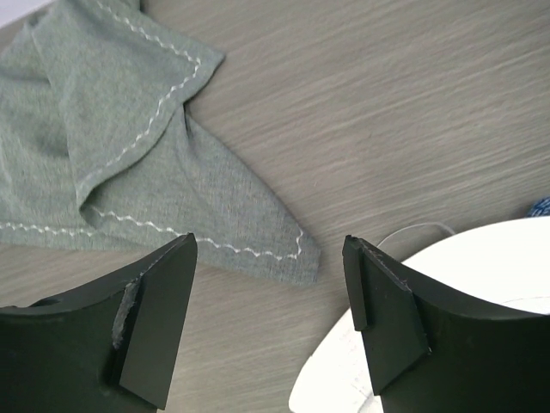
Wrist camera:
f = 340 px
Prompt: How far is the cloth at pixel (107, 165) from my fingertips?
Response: 0.289 m

